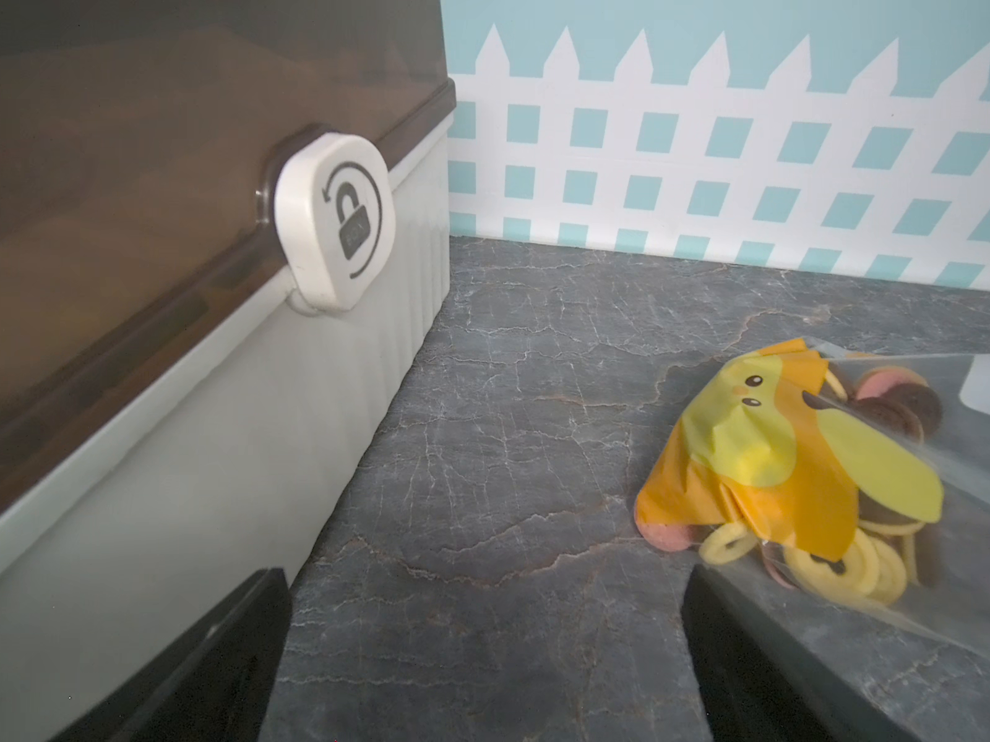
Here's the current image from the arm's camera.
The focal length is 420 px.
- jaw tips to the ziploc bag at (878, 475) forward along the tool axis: 5.8 centimetres
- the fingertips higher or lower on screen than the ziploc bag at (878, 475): lower
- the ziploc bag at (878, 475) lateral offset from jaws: right: 14.9 centimetres
